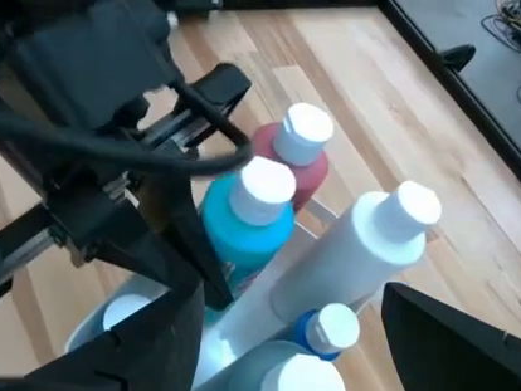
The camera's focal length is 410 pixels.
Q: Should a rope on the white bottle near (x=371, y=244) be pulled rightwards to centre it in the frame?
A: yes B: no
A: B: no
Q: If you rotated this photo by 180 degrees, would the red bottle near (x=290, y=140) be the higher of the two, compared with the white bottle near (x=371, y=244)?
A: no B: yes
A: A: no
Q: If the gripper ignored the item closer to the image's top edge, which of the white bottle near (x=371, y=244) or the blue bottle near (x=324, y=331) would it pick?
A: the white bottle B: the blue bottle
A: B: the blue bottle
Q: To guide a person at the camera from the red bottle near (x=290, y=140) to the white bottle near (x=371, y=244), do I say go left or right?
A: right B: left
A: A: right
